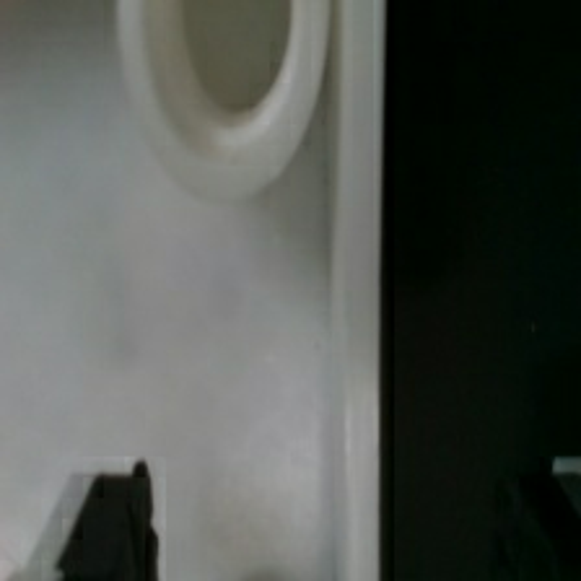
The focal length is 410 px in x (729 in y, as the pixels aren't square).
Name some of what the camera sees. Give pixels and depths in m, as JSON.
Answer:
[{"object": "round corner socket", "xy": [234, 92], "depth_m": 0.090}]

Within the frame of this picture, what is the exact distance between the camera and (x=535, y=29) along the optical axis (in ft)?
0.31

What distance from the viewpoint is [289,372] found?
0.351 ft

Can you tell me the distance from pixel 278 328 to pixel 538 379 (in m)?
0.07

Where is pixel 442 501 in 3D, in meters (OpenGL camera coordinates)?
(0.044, -0.036, -0.121)

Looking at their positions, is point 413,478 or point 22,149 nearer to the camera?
point 22,149

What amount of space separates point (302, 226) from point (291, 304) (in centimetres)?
1.2

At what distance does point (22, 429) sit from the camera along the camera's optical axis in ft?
0.34

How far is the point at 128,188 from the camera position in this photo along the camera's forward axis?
95mm

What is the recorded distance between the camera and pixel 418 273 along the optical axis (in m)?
0.11

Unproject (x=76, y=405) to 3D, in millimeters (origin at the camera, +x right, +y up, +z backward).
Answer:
(-56, -17, -105)

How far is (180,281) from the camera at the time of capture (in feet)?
0.33

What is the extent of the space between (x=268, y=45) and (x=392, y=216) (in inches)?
1.53

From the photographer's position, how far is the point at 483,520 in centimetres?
12.4

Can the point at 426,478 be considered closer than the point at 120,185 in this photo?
No

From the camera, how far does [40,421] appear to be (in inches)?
4.14
